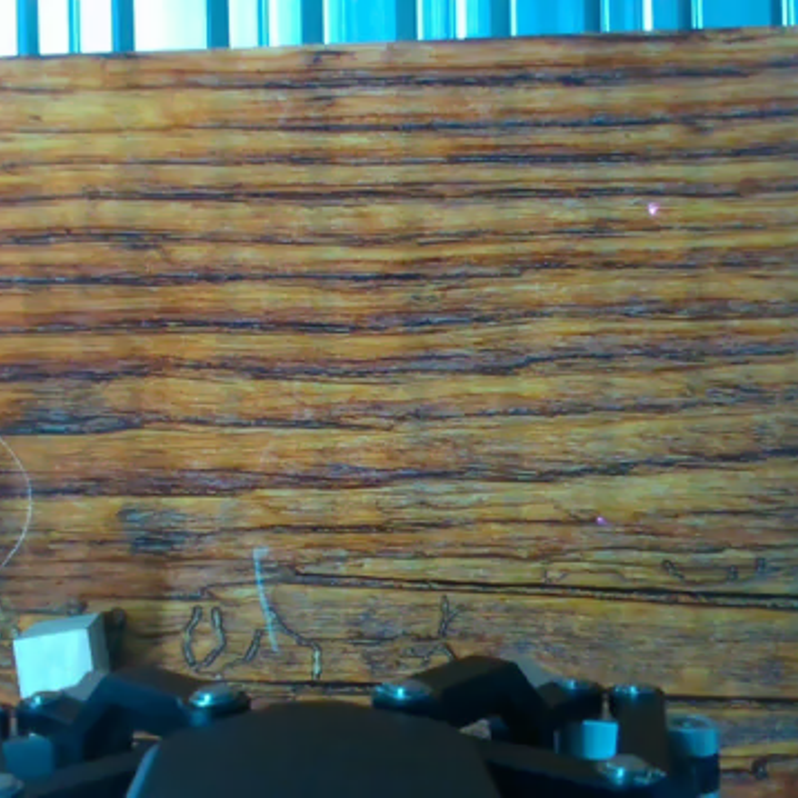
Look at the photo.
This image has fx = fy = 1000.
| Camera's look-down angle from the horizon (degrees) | 86 deg |
